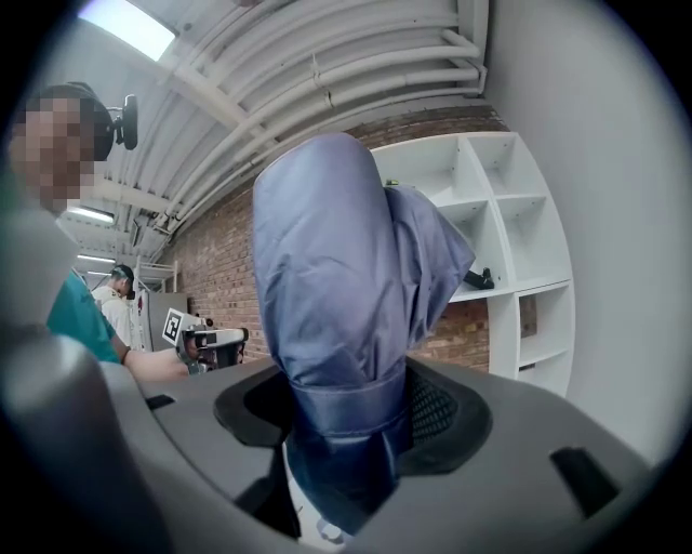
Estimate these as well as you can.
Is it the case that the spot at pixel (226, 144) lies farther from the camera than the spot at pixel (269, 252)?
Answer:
yep
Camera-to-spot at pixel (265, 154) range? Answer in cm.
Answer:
about 110.6 cm
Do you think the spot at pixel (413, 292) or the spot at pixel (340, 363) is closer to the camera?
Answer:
the spot at pixel (340, 363)
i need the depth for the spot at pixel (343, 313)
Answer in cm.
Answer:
about 6.7 cm
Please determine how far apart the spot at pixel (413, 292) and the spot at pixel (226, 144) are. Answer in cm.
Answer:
about 162.8 cm
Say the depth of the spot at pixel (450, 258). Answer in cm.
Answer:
about 9.5 cm
